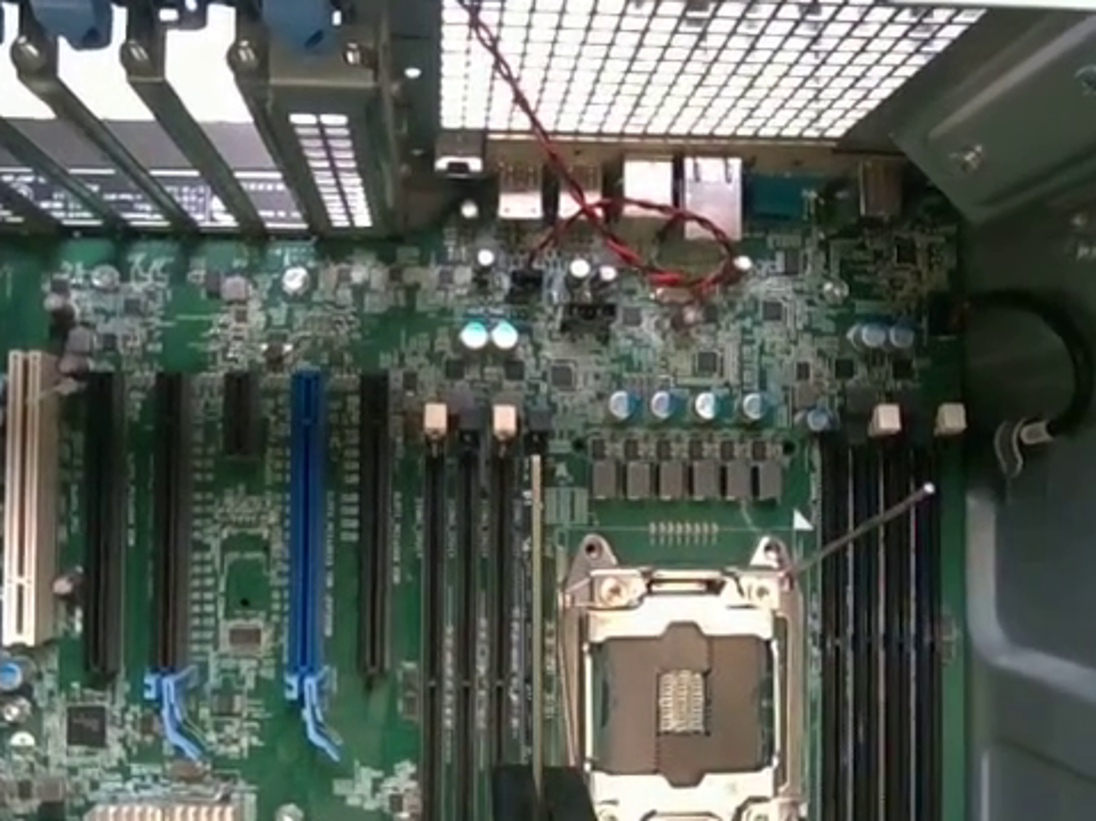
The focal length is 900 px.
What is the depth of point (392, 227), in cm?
27.1
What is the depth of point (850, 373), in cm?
28.6
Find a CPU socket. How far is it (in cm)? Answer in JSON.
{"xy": [680, 687], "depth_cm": 27.9}
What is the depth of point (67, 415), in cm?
27.4
